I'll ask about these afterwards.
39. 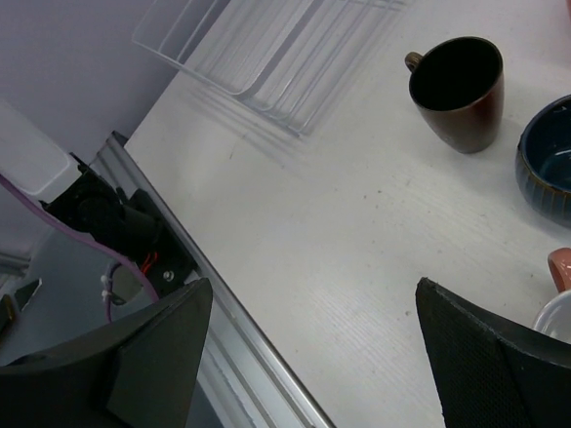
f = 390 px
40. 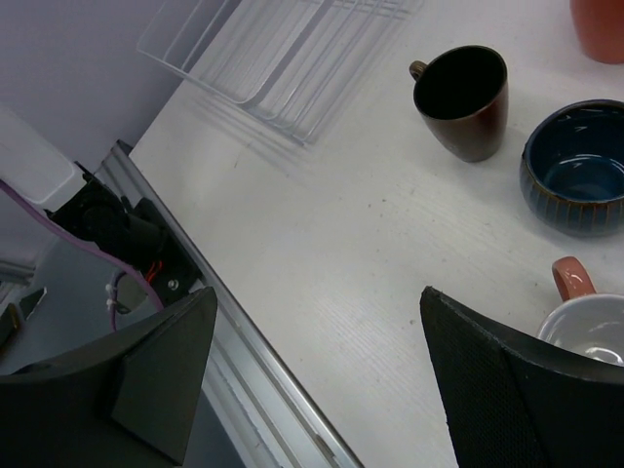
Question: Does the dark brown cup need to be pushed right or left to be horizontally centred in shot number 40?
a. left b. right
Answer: a

